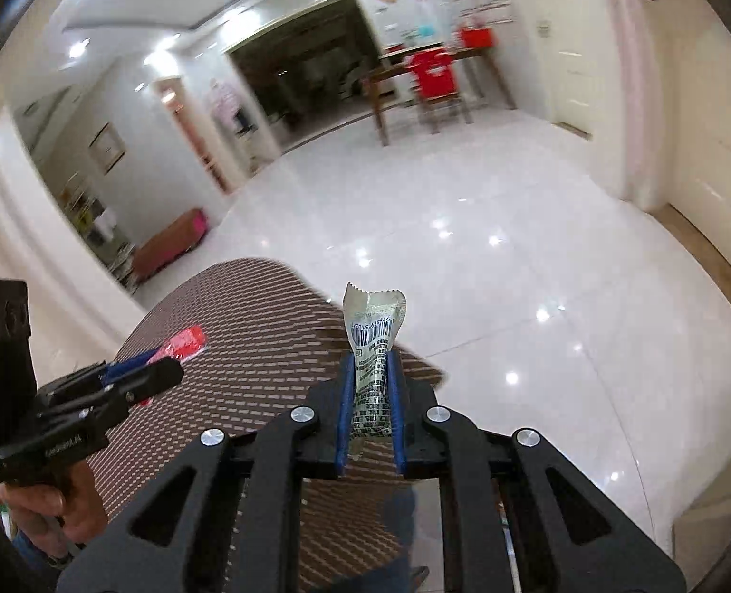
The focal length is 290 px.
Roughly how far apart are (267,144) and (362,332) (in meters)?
4.81

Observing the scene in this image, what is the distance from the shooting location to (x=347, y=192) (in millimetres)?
2215

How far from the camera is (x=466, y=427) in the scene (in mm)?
71

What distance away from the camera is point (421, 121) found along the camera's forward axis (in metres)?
2.87

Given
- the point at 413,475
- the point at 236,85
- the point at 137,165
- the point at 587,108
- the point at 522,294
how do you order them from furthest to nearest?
the point at 236,85, the point at 137,165, the point at 587,108, the point at 522,294, the point at 413,475

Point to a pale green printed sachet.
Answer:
[373, 334]

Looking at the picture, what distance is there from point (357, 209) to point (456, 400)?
4.765 ft

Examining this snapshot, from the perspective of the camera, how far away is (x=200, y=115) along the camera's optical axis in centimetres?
309.0

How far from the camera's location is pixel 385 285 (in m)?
1.34

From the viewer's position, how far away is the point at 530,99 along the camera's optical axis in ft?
6.49

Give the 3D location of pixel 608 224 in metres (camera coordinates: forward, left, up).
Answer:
(1.016, -1.164, 0.332)

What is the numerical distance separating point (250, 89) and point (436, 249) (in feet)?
14.03

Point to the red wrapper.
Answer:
[186,343]

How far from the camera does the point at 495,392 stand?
0.83m

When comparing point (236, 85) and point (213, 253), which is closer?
point (213, 253)

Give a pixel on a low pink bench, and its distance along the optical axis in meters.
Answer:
(169, 248), 2.884 meters

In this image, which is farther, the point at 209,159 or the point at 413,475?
the point at 209,159

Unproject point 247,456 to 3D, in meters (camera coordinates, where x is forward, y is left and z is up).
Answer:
(0.064, 0.031, -0.042)

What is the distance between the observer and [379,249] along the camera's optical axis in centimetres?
154.4

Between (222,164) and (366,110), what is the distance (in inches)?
96.62
